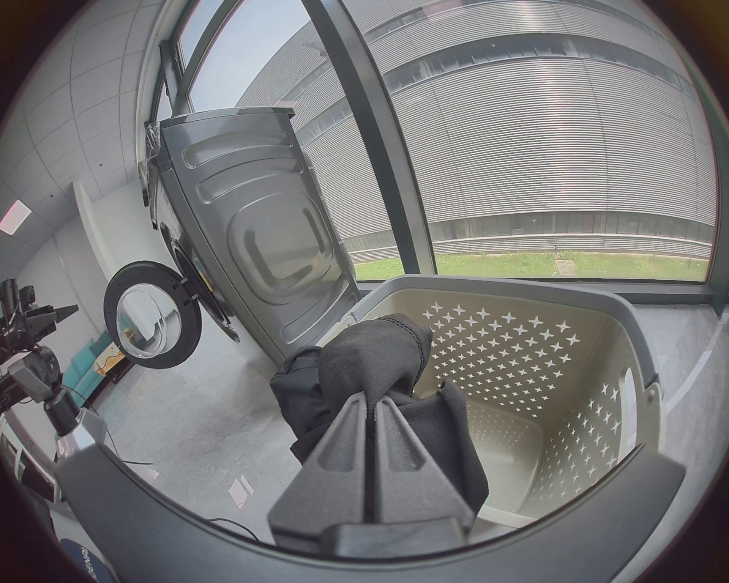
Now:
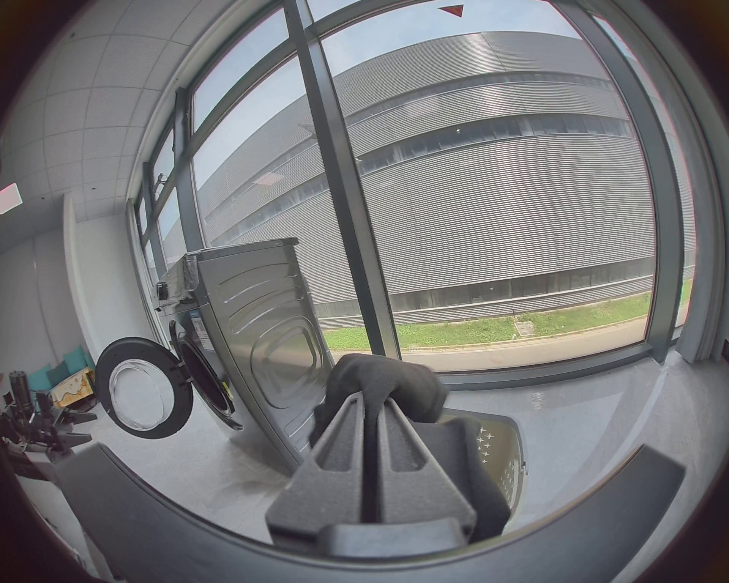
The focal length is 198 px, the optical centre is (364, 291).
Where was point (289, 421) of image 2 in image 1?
[289, 321]
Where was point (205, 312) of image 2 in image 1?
[168, 180]
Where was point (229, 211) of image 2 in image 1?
hidden
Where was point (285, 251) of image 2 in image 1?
[278, 119]
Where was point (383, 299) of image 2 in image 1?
[410, 179]
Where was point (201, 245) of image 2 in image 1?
hidden
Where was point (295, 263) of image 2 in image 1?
[290, 134]
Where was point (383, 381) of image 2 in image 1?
on the gripper
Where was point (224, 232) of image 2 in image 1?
hidden
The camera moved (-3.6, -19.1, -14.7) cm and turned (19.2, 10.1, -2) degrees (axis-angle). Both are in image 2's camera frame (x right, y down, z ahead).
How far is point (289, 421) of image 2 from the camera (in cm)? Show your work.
Match in image 1: (289, 321)
Lens distortion: too large to triangulate
Depth by eye: about 52.9 cm
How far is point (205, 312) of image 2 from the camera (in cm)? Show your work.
Match in image 1: (168, 180)
Lens distortion: too large to triangulate
Depth by eye: about 37.2 cm
